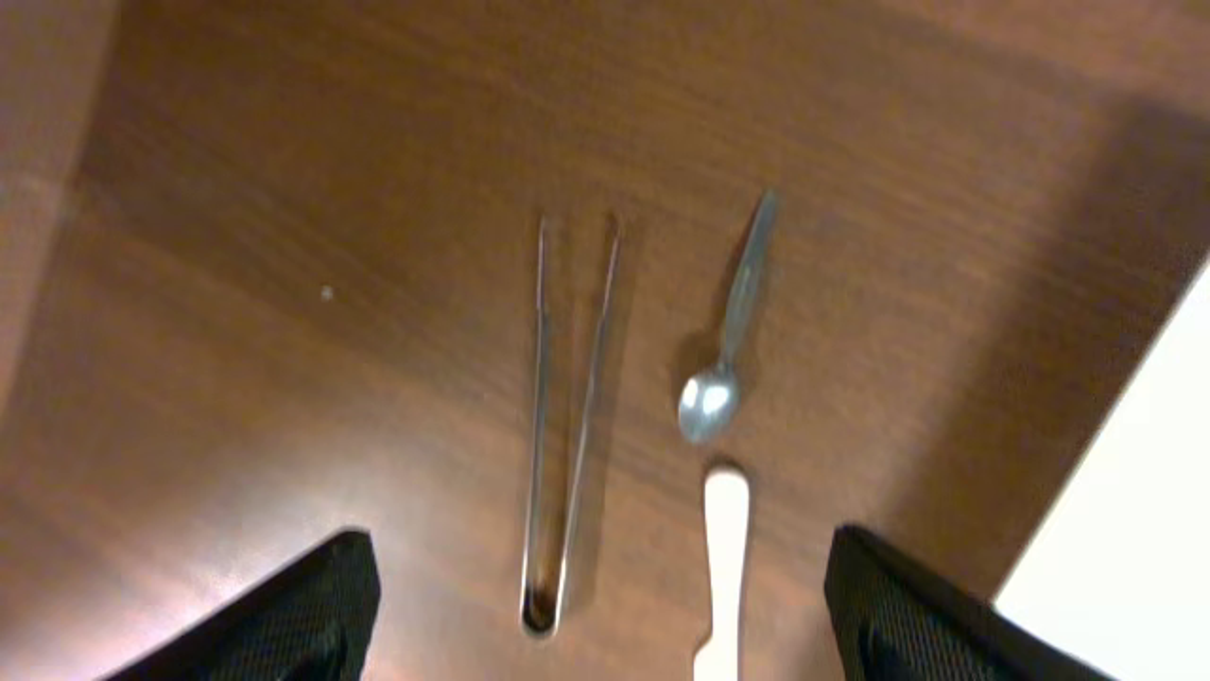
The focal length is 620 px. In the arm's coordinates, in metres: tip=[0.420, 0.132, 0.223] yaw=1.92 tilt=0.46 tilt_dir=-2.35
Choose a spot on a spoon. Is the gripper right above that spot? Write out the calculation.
Spoon: at (708, 407)
Where the gripper would land: (695, 391)
Error right in the picture ~ 0.005 m
Error up in the picture ~ -0.008 m
Picture right, in the arm's axes = (cos(yaw), sin(yaw)) = (cos(1.92), sin(1.92)) = (-0.342, 0.940)
Picture up, in the arm's axes = (-sin(yaw), cos(yaw)) = (-0.940, -0.342)
Move = error right * picture right + error up * picture up = 0.005 * (-0.342, 0.940) + (-0.008) * (-0.940, -0.342) = (0.006, 0.007) m
Target = tip + move = (0.420, 0.132) + (0.006, 0.007) = (0.426, 0.139) m
Length of the move = sqrt(0.006**2 + 0.007**2) = 0.009 m
Lined up (within 0.02 m)? 0.009 < 0.02, so yes
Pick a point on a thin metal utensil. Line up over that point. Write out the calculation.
Thin metal utensil: at (539, 606)
Where the gripper would land: (695, 391)
Error right in the picture ~ -0.087 m
Error up in the picture ~ -0.129 m
Picture right, in the arm's axes = (cos(yaw), sin(yaw)) = (cos(1.92), sin(1.92)) = (-0.342, 0.940)
Picture up, in the arm's axes = (-sin(yaw), cos(yaw)) = (-0.940, -0.342)
Move = error right * picture right + error up * picture up = -0.087 * (-0.342, 0.940) + (-0.129) * (-0.940, -0.342) = (0.151, -0.038) m
Target = tip + move = (0.420, 0.132) + (0.151, -0.038) = (0.571, 0.094) m
Length of the move = sqrt(0.151**2 + (-0.038)**2) = 0.156 m
Lined up before moving (within 0.02 m)? 0.156 >= 0.02, so no
